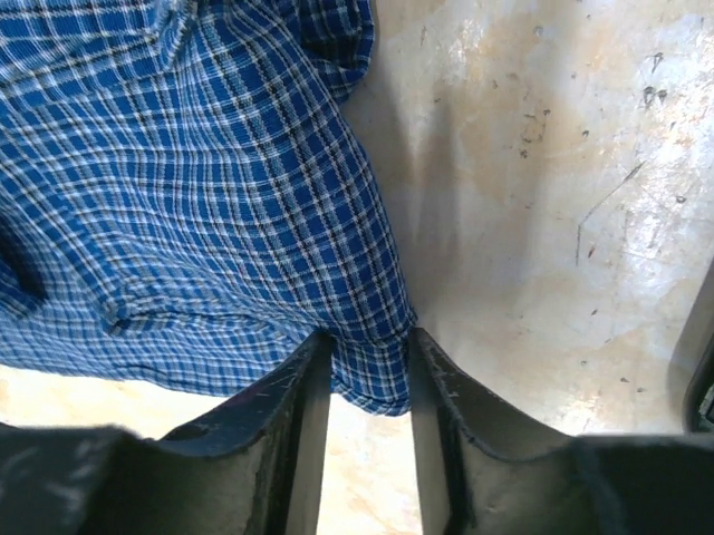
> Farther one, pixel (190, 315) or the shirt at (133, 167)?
pixel (190, 315)
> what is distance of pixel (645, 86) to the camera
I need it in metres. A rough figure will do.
0.11
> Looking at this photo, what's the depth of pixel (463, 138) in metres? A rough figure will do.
0.13
